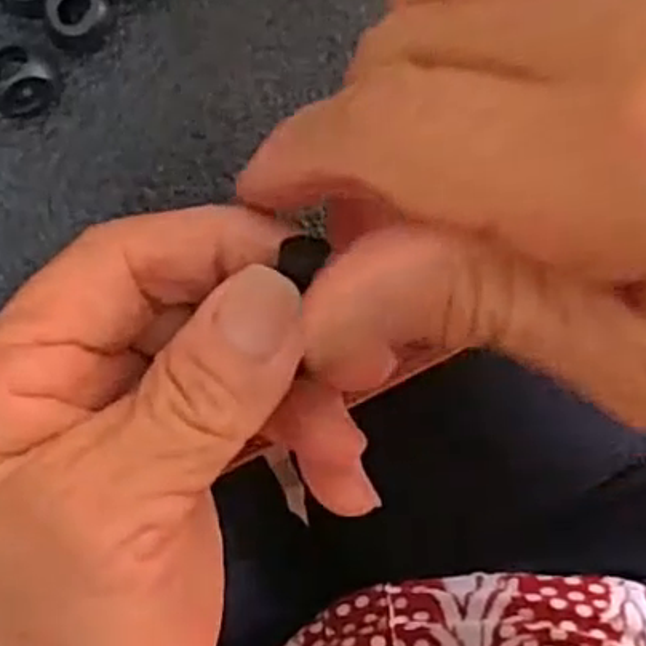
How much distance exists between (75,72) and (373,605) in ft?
0.689

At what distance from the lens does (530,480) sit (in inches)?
15.45

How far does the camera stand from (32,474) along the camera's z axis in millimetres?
160

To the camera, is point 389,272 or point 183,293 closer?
point 389,272

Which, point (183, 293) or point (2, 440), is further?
point (183, 293)

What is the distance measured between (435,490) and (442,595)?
11.2 cm

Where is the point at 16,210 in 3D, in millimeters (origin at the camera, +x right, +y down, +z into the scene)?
(-81, -30, 242)

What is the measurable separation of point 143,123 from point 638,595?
0.225 metres

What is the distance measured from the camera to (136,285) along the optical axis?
0.575 feet

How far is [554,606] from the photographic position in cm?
32.0

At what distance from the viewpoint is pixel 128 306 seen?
17.5 centimetres

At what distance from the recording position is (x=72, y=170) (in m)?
0.243

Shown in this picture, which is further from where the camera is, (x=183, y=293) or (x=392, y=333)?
(x=183, y=293)

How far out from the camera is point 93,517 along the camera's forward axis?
15.7 centimetres

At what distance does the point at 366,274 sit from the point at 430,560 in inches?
12.26

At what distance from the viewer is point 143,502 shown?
0.161 meters

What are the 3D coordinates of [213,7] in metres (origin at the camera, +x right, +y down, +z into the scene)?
(-0.029, -0.081, 0.243)

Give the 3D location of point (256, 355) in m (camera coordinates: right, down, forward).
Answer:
(-0.012, 0.006, 0.171)

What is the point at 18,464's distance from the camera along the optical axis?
16.1cm

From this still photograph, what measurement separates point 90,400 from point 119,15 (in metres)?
0.115
